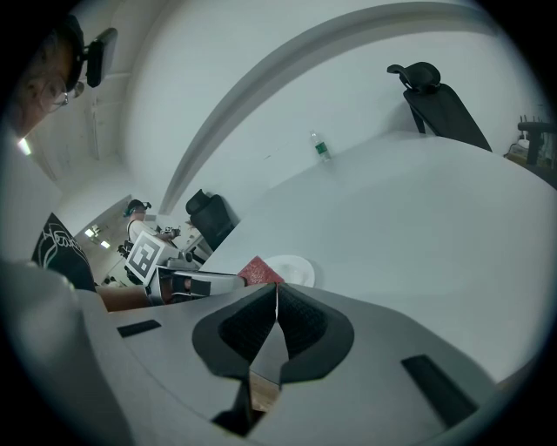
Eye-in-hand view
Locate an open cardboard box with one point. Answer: I'd need a view that shows the open cardboard box, and this one doesn't.
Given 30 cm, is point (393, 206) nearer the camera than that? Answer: yes
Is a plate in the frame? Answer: yes
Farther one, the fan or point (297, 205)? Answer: There isn't a fan in this view.
